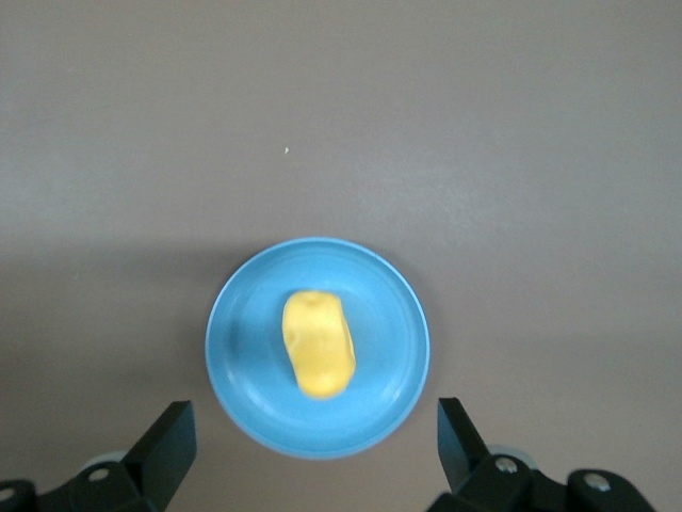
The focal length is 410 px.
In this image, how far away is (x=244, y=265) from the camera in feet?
1.160

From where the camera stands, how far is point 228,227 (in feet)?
1.228

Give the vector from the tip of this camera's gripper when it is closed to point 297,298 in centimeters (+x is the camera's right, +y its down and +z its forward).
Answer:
(-2.7, -2.6, 18.0)

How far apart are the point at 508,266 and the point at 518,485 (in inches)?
11.82

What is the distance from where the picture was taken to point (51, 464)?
1.281ft

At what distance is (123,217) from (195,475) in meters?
0.252

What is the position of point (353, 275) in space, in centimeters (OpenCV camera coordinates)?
(0.9, 1.6, 37.0)

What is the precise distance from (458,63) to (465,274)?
188 millimetres

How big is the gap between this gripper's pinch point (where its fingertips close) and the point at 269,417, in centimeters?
23.6

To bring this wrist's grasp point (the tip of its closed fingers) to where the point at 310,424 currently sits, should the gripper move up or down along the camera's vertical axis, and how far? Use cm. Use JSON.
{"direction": "down", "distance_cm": 9.3}

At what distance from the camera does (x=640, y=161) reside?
0.365 metres

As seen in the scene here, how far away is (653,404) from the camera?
0.379 m

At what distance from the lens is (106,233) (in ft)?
1.233

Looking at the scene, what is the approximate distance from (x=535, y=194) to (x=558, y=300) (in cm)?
9.9

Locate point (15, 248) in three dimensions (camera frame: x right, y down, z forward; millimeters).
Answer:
(-304, -9, 378)

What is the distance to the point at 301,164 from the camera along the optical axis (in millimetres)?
370

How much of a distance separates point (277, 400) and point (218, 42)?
327 millimetres

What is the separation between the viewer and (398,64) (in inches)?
14.29

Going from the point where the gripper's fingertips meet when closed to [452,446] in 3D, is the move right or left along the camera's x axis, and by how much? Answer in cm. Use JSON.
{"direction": "right", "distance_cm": 4.5}

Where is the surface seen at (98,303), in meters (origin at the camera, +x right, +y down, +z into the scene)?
(-0.228, 0.042, 0.380)

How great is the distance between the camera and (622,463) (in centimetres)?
38.3

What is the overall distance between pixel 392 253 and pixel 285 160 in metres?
0.128
